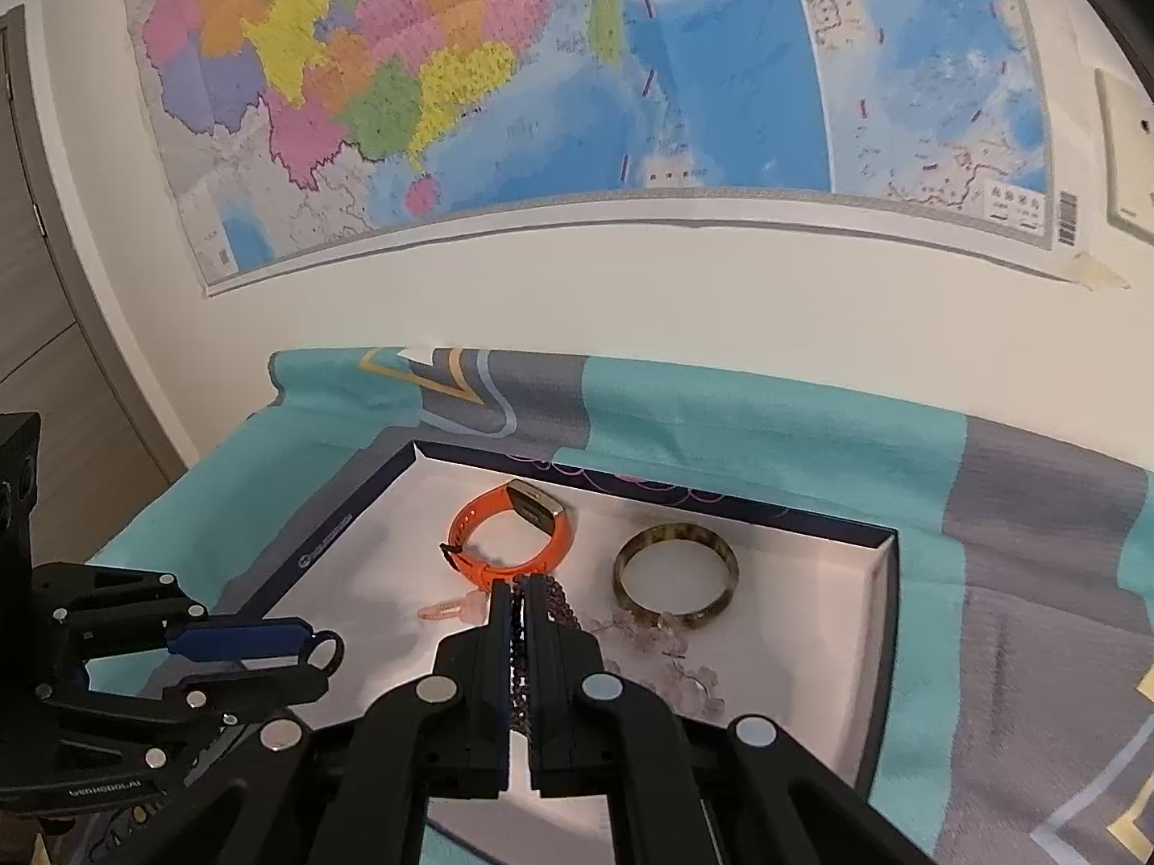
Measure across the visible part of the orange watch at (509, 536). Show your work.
True span ≈ 6.7 cm
Edges: (449, 564), (565, 511)
Span in pixels = √((565 - 449)² + (564 - 511)²) = 128 px
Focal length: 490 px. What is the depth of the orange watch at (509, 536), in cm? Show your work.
Distance = focal length × true span / span in pixels = 490 × 6.7 / 128 = 25.6 cm
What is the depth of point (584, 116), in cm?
22.7
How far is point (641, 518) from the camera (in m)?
0.255
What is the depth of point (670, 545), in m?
0.244
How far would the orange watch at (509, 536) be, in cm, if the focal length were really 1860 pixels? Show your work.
Distance = focal length × true span / span in pixels = 1860 × 6.7 / 128 = 97.4 cm
